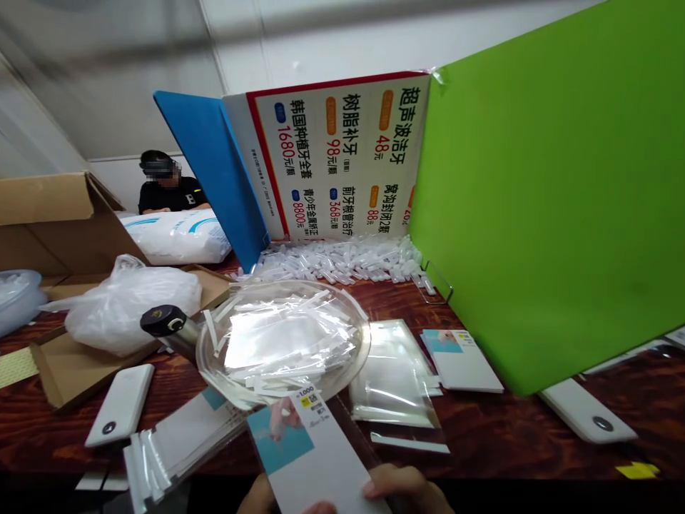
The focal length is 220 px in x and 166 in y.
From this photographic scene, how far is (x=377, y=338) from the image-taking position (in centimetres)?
53.8

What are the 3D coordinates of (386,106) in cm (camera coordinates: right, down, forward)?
(9.7, -46.3, 54.1)

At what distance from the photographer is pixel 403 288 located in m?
0.68

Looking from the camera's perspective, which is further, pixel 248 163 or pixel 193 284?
pixel 248 163

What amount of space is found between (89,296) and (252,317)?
16.04 inches

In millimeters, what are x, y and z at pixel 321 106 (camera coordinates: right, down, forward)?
(-54, -475, 527)

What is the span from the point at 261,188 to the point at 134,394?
735mm

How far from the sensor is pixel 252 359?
15.25 inches

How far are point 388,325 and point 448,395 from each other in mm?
183

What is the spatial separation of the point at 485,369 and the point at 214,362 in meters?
0.49

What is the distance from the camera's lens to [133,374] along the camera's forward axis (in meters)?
0.39

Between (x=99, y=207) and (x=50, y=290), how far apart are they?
0.45 metres

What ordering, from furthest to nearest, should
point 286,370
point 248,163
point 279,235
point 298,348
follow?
point 279,235, point 248,163, point 298,348, point 286,370

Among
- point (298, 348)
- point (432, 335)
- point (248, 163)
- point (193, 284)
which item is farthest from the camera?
point (248, 163)

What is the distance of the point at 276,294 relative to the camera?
1.957 feet

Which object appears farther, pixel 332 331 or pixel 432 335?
pixel 432 335

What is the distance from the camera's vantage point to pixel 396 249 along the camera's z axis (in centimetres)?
78.2

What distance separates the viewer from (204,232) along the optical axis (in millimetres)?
690

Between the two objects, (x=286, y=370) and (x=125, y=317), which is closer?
(x=286, y=370)

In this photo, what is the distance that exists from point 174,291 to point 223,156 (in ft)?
1.53

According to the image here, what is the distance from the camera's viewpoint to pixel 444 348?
1.589 ft

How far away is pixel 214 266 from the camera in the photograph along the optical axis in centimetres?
76.4

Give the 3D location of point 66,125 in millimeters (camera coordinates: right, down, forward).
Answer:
(-1706, -1094, 1098)
